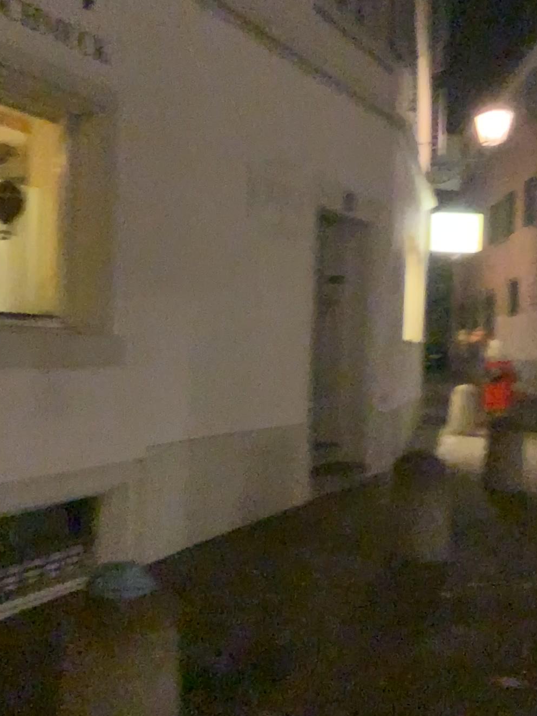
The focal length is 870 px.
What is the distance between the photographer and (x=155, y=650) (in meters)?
2.68

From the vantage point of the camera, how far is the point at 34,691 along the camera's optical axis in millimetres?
3450

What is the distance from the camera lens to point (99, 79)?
457 centimetres

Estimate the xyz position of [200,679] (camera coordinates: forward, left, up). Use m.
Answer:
(3.67, 0.28, -1.33)

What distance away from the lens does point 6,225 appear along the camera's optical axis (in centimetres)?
454

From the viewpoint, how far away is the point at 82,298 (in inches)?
186

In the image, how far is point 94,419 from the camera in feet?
15.6

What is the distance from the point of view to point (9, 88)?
4146mm

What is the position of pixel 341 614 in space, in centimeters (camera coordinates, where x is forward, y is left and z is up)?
(447, -37, -130)

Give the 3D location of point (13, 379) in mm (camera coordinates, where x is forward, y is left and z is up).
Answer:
(4172, 1216, -101)

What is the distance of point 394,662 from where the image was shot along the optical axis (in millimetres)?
3880

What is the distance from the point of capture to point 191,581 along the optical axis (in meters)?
4.91

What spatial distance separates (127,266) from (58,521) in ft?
4.70
